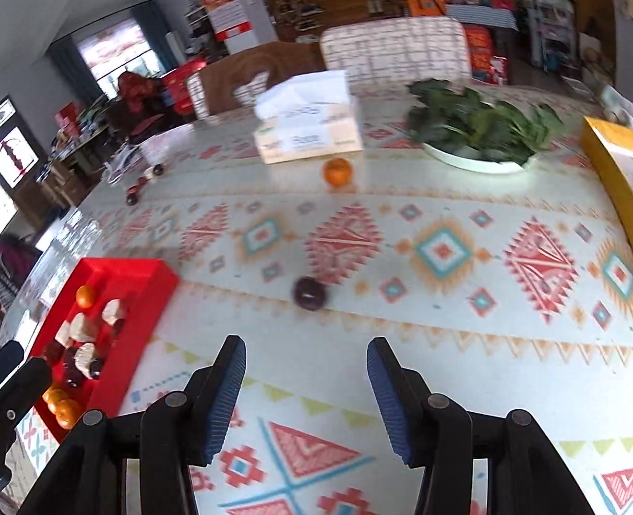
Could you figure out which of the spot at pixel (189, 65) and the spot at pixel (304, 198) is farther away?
The spot at pixel (189, 65).

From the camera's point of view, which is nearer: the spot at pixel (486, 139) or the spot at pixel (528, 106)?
The spot at pixel (486, 139).

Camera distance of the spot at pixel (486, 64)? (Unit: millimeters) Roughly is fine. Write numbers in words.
One thousand four hundred seventy-four millimetres.

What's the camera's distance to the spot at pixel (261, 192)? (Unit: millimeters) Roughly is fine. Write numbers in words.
Three hundred sixty-seven millimetres.

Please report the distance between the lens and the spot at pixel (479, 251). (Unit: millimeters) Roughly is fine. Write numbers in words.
Two hundred twenty-two millimetres.

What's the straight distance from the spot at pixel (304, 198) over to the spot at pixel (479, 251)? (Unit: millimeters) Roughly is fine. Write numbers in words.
One hundred ninety-six millimetres.

